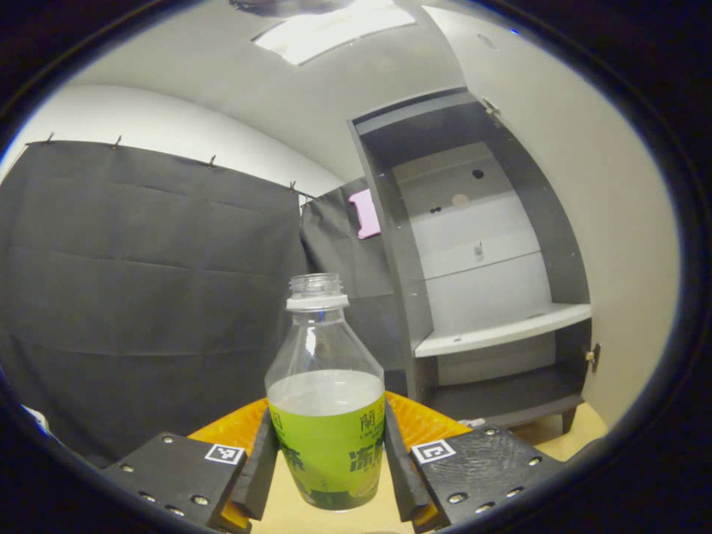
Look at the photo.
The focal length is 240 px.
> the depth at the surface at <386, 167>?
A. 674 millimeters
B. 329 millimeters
A
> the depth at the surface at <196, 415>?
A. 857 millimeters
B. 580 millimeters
B
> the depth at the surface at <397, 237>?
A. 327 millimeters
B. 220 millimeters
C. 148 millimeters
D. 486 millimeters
D
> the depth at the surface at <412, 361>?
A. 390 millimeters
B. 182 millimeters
A
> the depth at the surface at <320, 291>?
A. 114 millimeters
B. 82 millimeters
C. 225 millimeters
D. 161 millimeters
A
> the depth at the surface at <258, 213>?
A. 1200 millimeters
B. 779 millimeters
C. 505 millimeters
A
